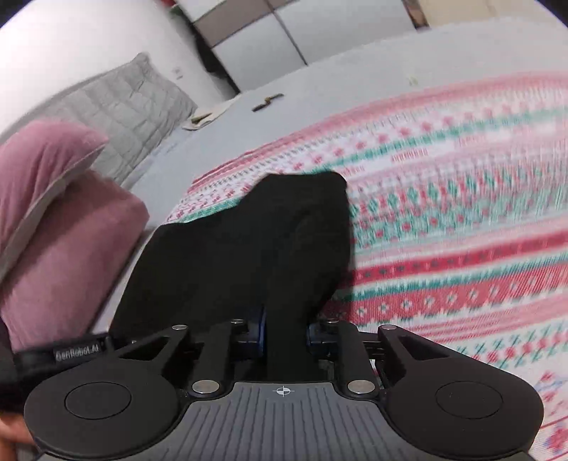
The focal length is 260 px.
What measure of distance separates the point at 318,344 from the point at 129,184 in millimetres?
1084

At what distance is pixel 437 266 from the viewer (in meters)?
0.160

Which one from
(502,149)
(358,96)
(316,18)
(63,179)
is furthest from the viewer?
(316,18)

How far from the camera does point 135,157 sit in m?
0.968

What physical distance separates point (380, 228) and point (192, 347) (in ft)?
0.572

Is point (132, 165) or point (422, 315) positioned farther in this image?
point (132, 165)

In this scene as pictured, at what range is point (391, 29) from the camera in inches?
45.01

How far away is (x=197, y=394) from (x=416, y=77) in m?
0.569

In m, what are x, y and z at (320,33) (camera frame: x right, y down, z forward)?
(0.220, -1.379, 1.301)

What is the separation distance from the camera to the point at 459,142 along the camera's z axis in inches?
8.86

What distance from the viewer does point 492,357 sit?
0.102m

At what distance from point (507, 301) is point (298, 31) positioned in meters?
1.882

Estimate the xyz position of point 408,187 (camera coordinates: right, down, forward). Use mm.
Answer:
(112, -54, 223)

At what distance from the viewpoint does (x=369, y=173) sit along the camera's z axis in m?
0.265

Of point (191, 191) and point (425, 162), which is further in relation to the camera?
point (191, 191)

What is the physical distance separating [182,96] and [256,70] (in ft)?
2.210

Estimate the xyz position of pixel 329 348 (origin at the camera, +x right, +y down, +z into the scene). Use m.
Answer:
(0.015, 0.036, 0.089)

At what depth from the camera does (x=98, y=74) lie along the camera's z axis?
0.915m

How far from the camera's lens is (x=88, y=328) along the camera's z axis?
0.347 m

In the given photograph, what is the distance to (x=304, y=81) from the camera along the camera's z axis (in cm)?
76.7

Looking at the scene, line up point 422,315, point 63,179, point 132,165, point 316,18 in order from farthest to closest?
point 316,18 → point 132,165 → point 63,179 → point 422,315

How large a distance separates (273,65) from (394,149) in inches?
68.85

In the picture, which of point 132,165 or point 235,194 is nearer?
point 235,194
